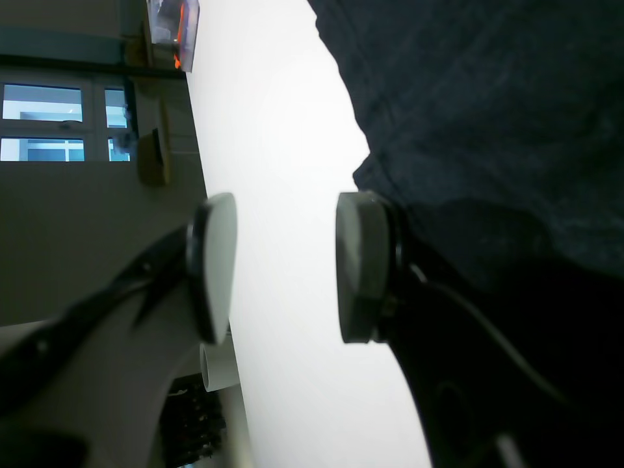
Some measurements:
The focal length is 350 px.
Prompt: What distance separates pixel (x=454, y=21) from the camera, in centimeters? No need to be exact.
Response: 12 cm

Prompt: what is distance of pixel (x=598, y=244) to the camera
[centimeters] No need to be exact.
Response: 9 cm

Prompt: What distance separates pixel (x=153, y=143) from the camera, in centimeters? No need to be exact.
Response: 191 cm

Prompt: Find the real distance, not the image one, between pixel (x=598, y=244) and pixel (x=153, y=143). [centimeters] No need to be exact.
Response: 211 cm

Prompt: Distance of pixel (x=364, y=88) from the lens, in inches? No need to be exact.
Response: 7 in

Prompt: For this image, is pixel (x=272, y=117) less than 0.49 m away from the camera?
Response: yes

